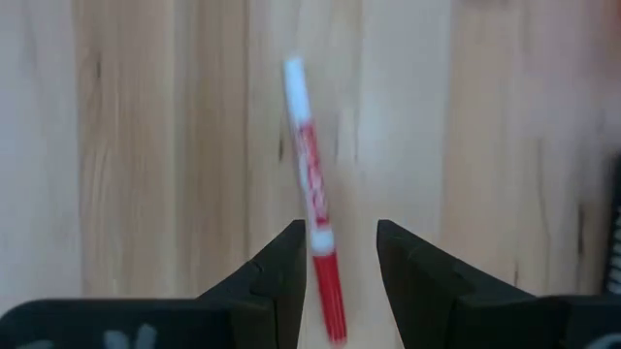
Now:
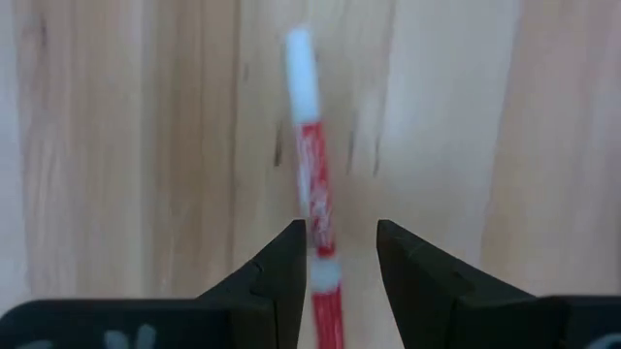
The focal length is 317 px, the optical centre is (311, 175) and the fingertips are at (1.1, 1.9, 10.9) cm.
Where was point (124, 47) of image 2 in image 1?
[160, 75]
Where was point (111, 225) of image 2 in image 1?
[150, 221]
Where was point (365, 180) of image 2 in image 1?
[349, 170]
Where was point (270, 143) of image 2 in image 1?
[275, 143]
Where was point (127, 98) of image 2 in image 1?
[163, 114]
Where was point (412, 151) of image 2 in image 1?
[382, 150]
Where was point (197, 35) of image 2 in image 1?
[215, 64]
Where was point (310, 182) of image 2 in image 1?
[308, 171]
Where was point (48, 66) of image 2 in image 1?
[101, 91]
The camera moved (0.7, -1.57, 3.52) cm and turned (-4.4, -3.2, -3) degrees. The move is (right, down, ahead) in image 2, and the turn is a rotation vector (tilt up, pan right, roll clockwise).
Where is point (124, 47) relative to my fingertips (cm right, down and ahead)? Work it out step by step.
Match in image 1: (160, 75)
Lens distortion: small
With the camera's turn undone = (160, 75) rotated by (4.4, 3.2, 3) degrees = (183, 43)
Disparity in x = 183 − 124 = 59 px
Pixels from centre = 183 − 311 = -128 px
Depth = (focal length × move right − pixels from centre × move ahead) ÷ disparity = (317 × 0.7 − (-128) × 3.52) ÷ 59 = (221.9 − (-450.56)) ÷ 59 = 672.46 ÷ 59 = 11.4 cm
Right of the camera = (x − centre x) × depth ÷ focal length = (124 − 311) × 11.4 ÷ 317 = -6.7 cm
Down from the camera = (y − centre y) × depth ÷ focal length = (47 − 175) × 11.4 ÷ 317 = -4.6 cm
Offset = (right, down, depth) − fingertips = (-6.7, -4.6, 11.4) − (1.1, 1.9, 10.9) = (-7.8, -6.5, 0.5) cm
Is that point where the fingertips would close? no
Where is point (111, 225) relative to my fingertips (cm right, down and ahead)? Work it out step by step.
Match in image 1: (150, 221)
Lens distortion: small
With the camera's turn undone = (150, 221) rotated by (4.4, 3.2, 3) degrees = (171, 188)
Disparity in x = 171 − 111 = 60 px
Pixels from centre = 171 − 311 = -140 px
Depth = (focal length × move right − pixels from centre × move ahead) ÷ disparity = (317 × 0.7 − (-140) × 3.52) ÷ 60 = (221.9 − (-492.8)) ÷ 60 = 714.7 ÷ 60 = 11.9 cm
Right of the camera = (x − centre x) × depth ÷ focal length = (111 − 311) × 11.9 ÷ 317 = -7.5 cm
Down from the camera = (y − centre y) × depth ÷ focal length = (225 − 175) × 11.9 ÷ 317 = 1.9 cm
Offset = (right, down, depth) − fingertips = (-7.5, 1.9, 11.9) − (1.1, 1.9, 10.9) = (-8.6, 0.0, 1.0) cm
Is that point where the fingertips would close? no
